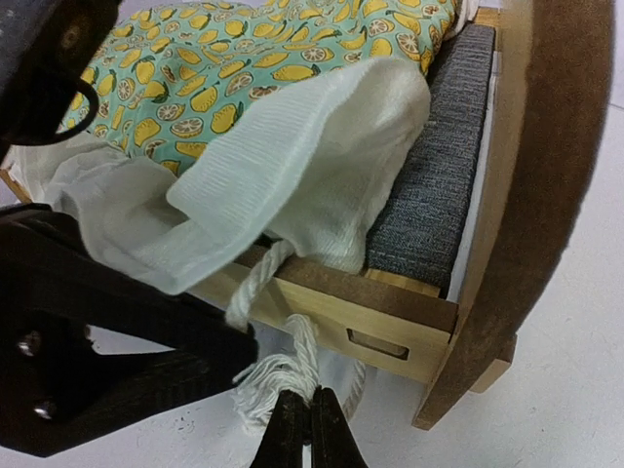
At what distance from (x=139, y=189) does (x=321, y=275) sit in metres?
0.08

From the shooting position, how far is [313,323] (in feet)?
0.37

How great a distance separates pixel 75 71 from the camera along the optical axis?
7.7cm

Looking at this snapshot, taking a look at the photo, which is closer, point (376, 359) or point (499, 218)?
point (499, 218)

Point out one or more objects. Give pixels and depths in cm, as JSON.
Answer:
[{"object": "tassel", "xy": [282, 375], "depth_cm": 9.4}]

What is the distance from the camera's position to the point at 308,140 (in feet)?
0.26

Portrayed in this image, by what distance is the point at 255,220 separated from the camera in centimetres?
8.6

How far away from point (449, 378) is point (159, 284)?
0.267 ft

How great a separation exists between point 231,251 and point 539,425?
6.77 inches

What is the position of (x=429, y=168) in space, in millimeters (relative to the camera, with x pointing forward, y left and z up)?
(143, -56, 30)

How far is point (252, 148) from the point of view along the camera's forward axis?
0.09 metres

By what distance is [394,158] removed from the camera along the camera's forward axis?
0.12 meters

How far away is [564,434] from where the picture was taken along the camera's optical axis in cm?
11.5

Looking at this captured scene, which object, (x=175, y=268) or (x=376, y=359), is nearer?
(x=175, y=268)

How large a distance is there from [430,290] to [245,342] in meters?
0.06

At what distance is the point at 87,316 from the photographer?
0.07m

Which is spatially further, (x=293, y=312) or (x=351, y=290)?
(x=293, y=312)

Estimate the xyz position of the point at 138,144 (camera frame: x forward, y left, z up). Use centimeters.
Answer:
(17.6, 9.8, 5.3)
